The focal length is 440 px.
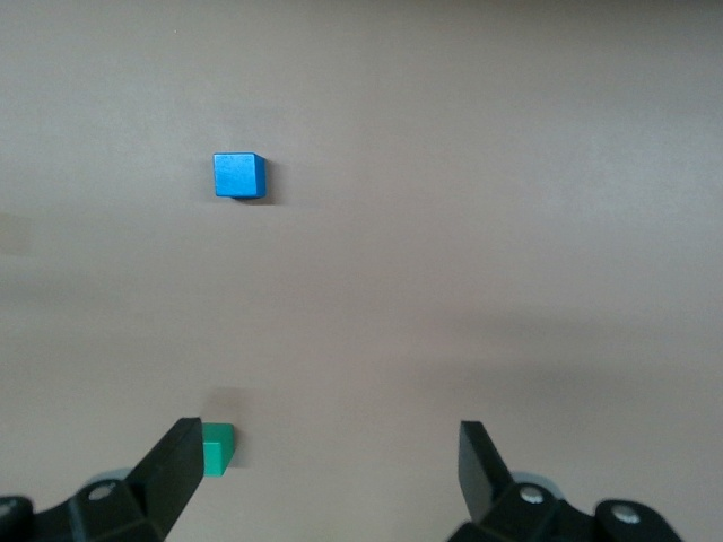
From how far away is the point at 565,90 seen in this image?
53.5 centimetres

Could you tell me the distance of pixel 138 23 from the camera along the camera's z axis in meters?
0.524

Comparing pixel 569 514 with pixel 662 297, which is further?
pixel 662 297

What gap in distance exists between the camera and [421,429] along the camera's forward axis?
60.5 cm

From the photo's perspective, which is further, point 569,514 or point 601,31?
point 601,31

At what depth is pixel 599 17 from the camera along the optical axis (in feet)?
1.714

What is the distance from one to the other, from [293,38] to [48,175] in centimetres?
35.6

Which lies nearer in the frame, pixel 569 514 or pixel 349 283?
pixel 569 514

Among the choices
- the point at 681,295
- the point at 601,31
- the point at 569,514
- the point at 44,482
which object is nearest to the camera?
the point at 569,514

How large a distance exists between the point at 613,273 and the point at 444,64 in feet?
1.134

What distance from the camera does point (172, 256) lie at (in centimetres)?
56.8

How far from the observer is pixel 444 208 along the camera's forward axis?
0.557 m

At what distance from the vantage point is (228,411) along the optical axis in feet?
1.976

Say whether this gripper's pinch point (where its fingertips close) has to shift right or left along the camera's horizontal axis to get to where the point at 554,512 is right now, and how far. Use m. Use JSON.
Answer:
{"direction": "right", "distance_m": 0.054}

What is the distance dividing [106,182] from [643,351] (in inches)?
29.18

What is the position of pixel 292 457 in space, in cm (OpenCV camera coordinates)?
(-10.2, 26.1, 61.3)

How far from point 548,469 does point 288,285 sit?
447mm

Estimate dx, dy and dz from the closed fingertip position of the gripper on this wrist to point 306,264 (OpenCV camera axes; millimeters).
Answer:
(-64, -70, 406)

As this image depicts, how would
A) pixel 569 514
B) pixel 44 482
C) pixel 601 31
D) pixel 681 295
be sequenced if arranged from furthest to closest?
pixel 44 482, pixel 681 295, pixel 601 31, pixel 569 514

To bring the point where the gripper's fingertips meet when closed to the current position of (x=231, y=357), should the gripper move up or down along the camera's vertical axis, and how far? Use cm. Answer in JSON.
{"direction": "down", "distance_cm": 5.5}

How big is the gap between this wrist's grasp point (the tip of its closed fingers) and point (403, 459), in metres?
0.496

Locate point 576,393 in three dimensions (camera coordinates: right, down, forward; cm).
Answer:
(29.1, 16.6, 59.6)

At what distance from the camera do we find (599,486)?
61.8 cm

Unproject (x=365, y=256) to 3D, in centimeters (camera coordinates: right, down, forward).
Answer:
(0.1, -2.1, 56.7)

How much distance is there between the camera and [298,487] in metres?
0.620

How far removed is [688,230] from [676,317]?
0.381ft

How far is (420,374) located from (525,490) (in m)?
0.495
